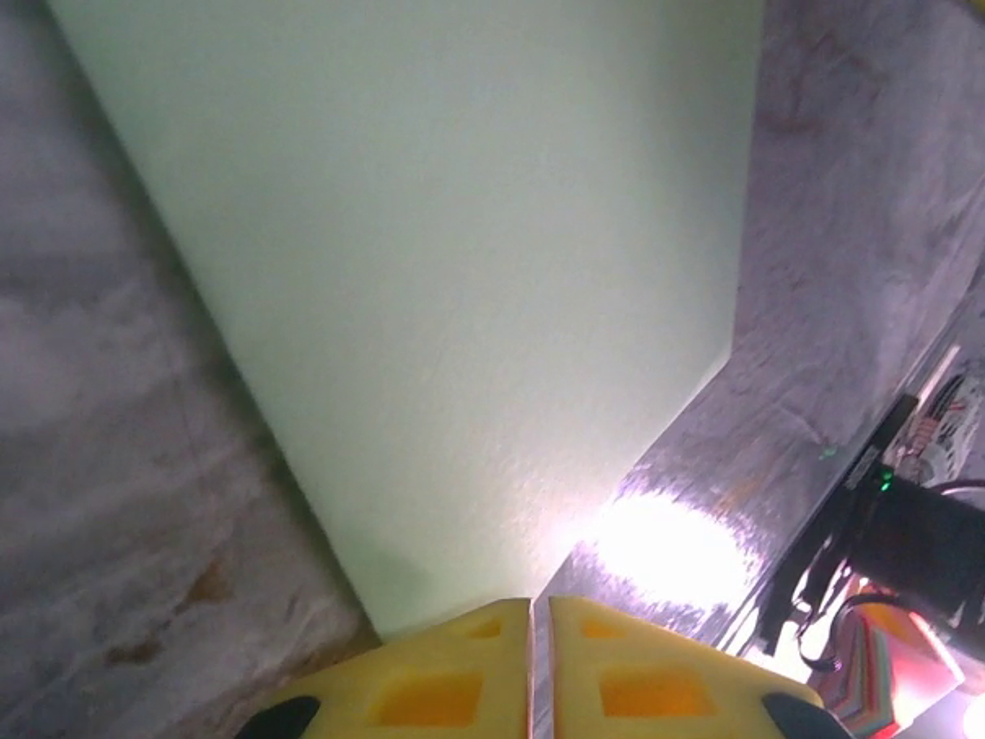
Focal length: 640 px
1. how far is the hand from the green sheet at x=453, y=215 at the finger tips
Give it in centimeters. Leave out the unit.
6.0
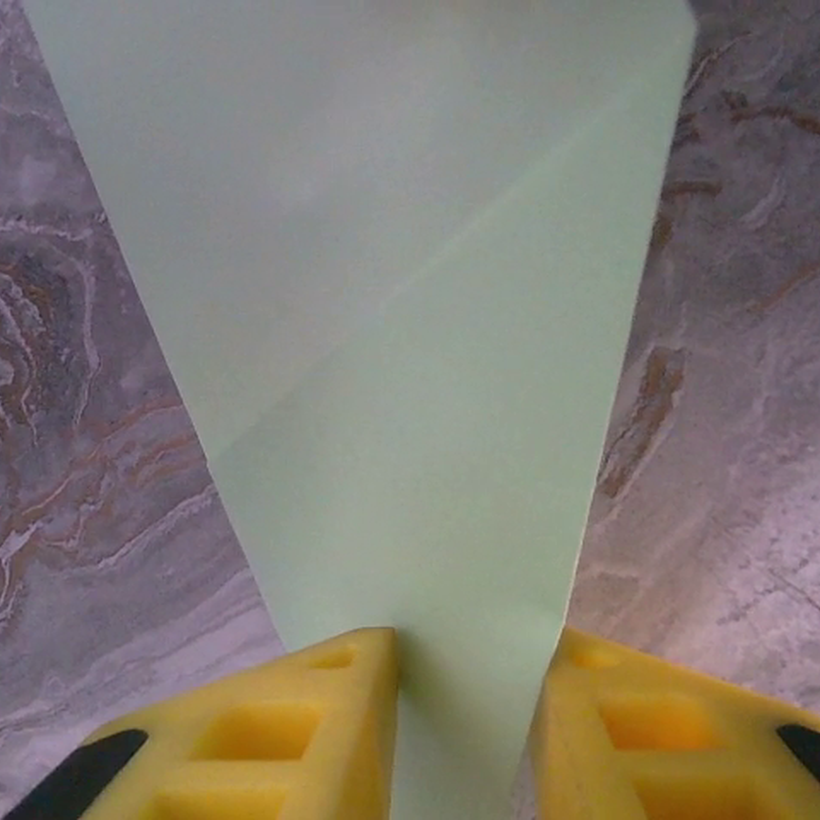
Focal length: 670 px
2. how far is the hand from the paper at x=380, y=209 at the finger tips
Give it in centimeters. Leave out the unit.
7.1
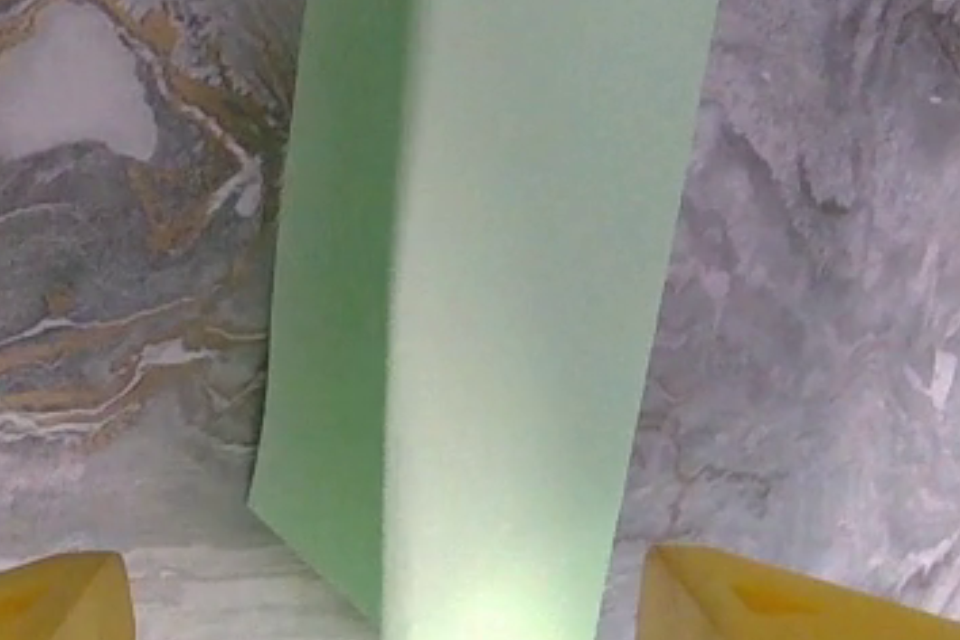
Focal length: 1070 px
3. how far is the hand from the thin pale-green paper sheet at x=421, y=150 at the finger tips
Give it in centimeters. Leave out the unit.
5.7
